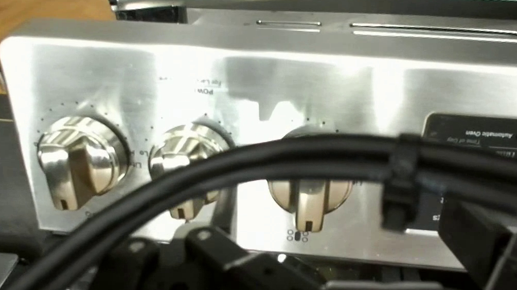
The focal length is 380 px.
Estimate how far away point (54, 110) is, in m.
0.234
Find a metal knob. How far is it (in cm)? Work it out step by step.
Position in the image: (83, 156)
Edges: (57, 121), (100, 194)
Size in the image = sqrt((100 - 57)**2 + (194 - 121)**2) = 85 px
Real size ~ 5.0 cm
Distance from the camera = focal length * real size / size in the image = 380 * 5.0 / 85 = 22.4 cm
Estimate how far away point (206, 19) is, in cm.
30.8
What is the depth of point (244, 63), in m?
0.208
